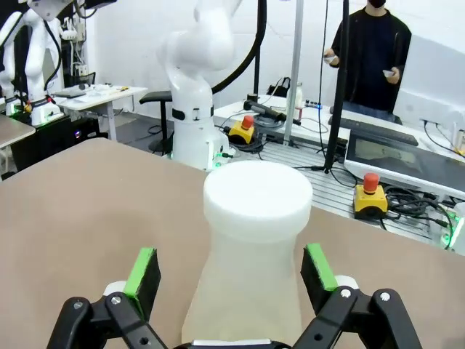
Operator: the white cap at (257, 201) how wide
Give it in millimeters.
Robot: 47 millimeters
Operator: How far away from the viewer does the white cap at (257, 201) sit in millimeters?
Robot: 109 millimeters
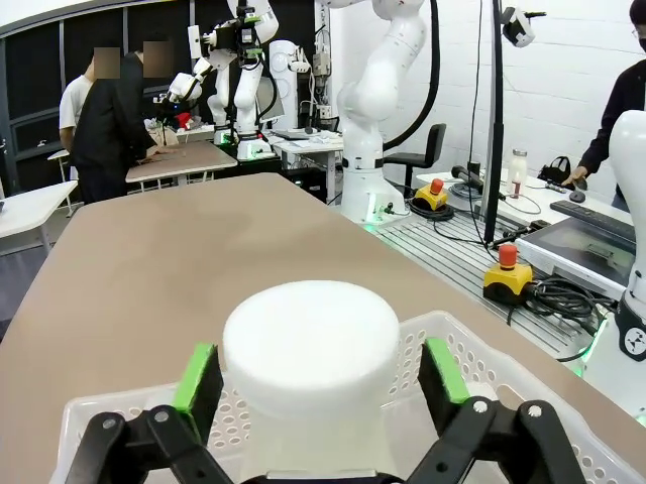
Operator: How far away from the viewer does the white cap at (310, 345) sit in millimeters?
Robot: 96 millimeters
